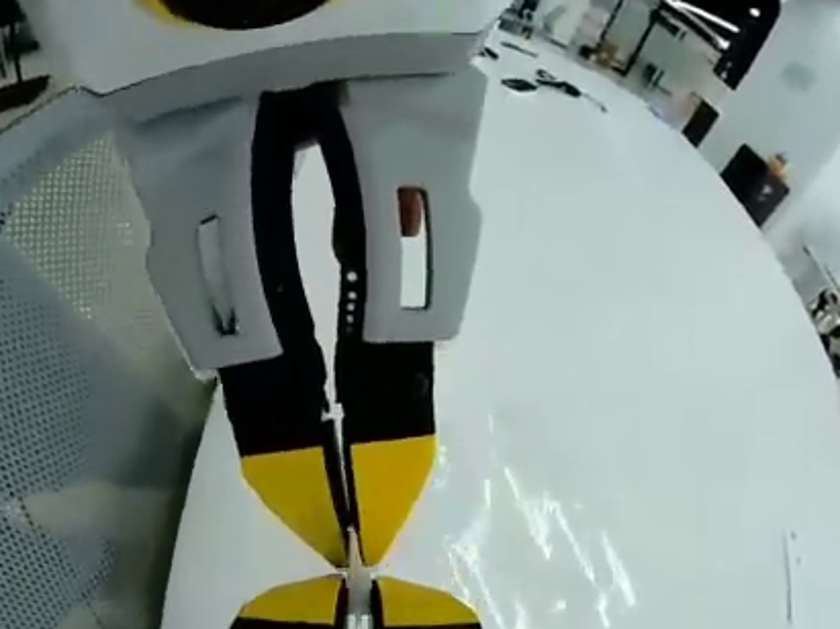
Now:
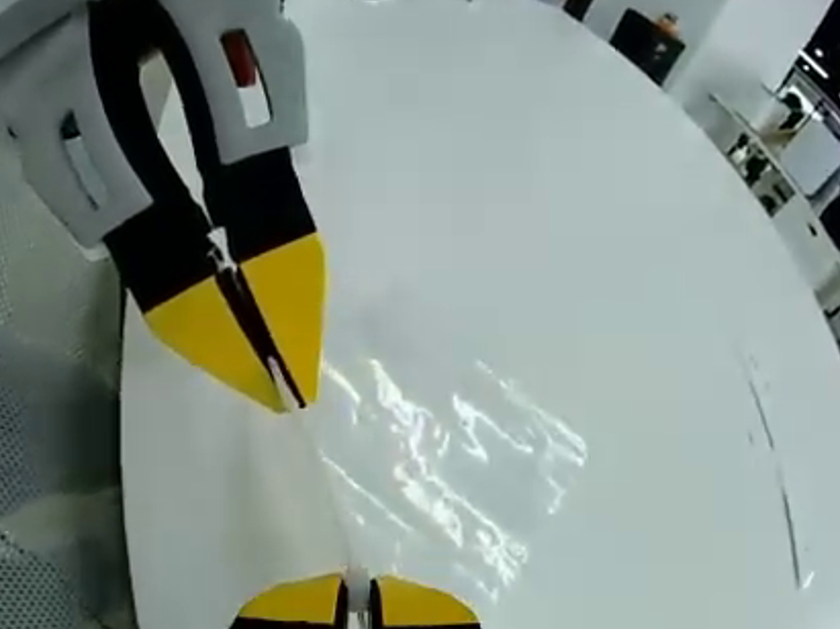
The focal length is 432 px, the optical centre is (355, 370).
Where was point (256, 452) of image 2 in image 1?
hidden
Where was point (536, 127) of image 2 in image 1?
[646, 261]
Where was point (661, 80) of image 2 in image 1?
[761, 222]
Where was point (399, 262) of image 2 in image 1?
[504, 373]
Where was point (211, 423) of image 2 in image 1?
hidden
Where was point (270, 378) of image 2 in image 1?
moved
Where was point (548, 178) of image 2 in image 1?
[650, 317]
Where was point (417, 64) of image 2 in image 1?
[549, 172]
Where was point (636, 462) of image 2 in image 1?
[668, 610]
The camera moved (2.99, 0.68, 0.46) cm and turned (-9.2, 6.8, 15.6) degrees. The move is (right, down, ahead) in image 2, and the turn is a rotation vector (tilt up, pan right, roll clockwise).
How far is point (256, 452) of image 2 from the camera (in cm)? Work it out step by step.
Same point in image 1: hidden, so can't triangulate
Depth by eye ~ 21.7 cm
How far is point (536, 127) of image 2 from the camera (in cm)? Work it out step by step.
Same point in image 1: (646, 261)
Lens distortion: too large to triangulate
Depth by eye ~ 43.2 cm
